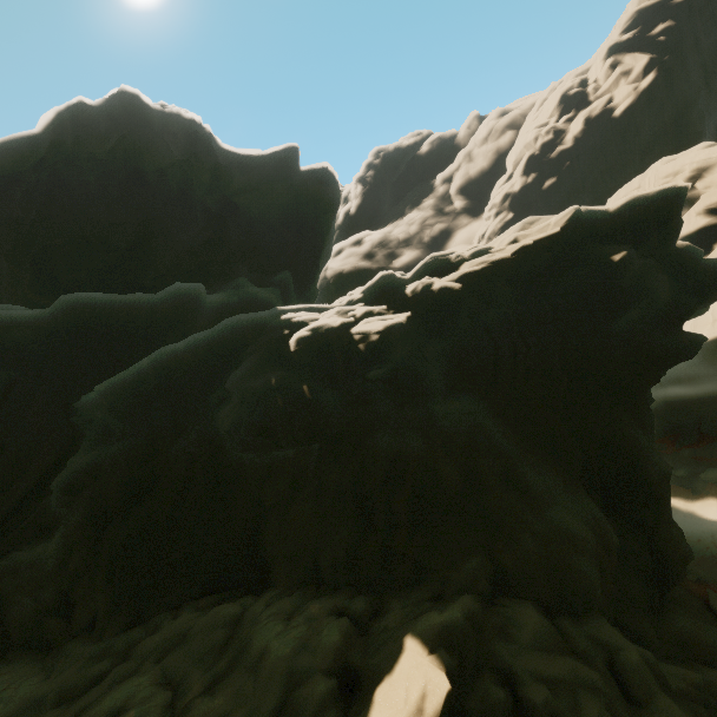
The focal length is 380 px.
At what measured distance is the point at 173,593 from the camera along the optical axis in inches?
490

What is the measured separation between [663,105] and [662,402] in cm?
4039

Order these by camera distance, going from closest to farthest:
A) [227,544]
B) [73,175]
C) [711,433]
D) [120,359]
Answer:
1. [227,544]
2. [120,359]
3. [711,433]
4. [73,175]

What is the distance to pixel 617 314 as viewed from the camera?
14411mm

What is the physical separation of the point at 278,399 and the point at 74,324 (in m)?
13.0

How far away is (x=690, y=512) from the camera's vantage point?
963 inches

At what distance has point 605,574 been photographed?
35.3ft

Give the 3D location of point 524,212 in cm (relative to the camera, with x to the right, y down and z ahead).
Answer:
(2468, -2170, 5693)

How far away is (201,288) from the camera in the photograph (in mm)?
23244

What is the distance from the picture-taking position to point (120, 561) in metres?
12.8

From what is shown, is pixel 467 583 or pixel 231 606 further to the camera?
pixel 231 606

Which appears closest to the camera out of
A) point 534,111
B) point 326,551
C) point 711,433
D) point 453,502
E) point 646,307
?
point 326,551

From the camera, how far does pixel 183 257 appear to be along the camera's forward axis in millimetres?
35100

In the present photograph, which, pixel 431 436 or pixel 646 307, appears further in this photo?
pixel 646 307

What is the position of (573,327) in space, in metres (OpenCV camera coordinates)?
(8.50, -1.23, 15.06)

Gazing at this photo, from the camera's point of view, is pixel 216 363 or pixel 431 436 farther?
pixel 216 363

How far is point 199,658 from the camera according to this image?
9704 millimetres

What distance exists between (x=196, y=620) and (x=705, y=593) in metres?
19.4

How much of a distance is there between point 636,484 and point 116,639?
18264 mm

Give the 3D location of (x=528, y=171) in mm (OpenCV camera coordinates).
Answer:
(25540, -28029, 57368)

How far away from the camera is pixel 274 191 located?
41842 mm

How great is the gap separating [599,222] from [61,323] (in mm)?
24557

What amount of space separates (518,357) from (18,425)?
2074 cm
